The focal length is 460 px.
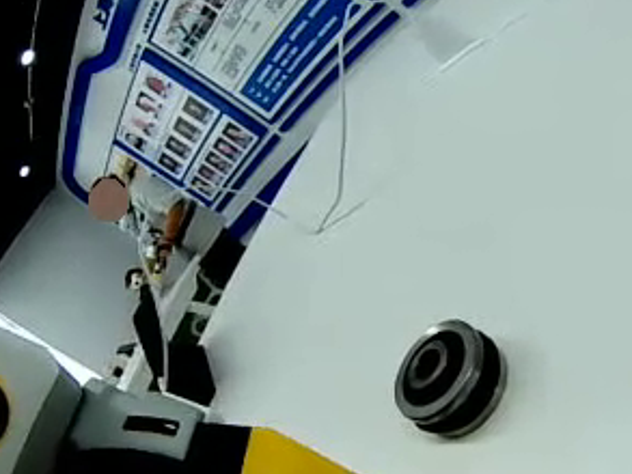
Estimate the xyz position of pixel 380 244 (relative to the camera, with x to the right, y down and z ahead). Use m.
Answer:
(0.046, 0.005, 0.326)

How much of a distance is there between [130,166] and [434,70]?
12.411 feet

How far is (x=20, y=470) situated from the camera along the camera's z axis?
11.1 cm

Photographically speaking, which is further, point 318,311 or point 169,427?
point 318,311

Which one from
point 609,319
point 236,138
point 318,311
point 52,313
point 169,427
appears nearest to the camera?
point 609,319

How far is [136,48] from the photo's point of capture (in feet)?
9.202

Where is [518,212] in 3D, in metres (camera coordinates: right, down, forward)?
(0.096, -0.015, 0.205)

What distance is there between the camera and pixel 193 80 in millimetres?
2895

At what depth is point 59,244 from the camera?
4332mm

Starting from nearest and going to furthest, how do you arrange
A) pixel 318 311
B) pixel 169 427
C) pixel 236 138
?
pixel 169 427 → pixel 318 311 → pixel 236 138

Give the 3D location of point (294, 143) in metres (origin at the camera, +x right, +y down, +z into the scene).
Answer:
(-0.154, -0.639, 3.062)

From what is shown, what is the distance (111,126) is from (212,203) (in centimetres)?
113.2

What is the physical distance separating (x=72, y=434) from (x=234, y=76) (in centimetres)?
288.1

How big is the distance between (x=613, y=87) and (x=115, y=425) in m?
0.281

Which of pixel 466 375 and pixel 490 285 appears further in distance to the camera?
pixel 490 285

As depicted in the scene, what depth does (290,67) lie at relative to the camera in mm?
2604

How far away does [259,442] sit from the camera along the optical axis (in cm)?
14.2

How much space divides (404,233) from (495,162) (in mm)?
78

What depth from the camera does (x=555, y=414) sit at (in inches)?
4.71

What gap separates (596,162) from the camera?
0.177 m

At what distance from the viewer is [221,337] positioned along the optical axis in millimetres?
600

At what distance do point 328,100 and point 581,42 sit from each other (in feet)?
8.336

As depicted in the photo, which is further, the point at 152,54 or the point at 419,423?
the point at 152,54
